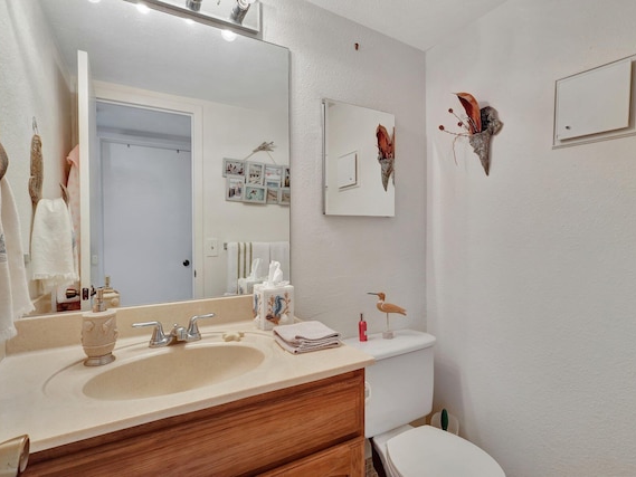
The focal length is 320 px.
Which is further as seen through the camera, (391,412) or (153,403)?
(391,412)

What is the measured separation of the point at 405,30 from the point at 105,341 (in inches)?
68.5

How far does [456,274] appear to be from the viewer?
155 centimetres

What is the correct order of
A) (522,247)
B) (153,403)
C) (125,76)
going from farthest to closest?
(522,247) > (125,76) > (153,403)

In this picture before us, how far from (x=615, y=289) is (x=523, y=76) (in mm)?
873

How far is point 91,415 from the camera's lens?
2.07ft

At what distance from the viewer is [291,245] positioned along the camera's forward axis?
4.44ft

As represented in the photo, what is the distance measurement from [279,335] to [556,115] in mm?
1281

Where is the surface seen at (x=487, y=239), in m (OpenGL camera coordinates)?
(0.77, -0.01, -1.40)

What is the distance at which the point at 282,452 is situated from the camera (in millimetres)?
773

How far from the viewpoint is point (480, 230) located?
1434 mm

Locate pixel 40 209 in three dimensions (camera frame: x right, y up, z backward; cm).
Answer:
(-80, 8, -94)

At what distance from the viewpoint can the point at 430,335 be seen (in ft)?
5.03

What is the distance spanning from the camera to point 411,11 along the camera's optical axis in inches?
54.5

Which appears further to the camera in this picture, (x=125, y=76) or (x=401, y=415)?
(x=401, y=415)

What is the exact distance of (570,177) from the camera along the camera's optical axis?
3.70ft

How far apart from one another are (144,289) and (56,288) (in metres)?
0.24

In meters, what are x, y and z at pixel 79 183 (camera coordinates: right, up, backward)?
(-0.74, 0.17, -1.02)

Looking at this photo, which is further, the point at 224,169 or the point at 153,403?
the point at 224,169

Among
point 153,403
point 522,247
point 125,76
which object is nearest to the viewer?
point 153,403

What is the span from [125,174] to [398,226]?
3.95 feet

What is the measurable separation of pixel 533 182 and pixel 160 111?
1435 mm

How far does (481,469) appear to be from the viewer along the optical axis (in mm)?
1071
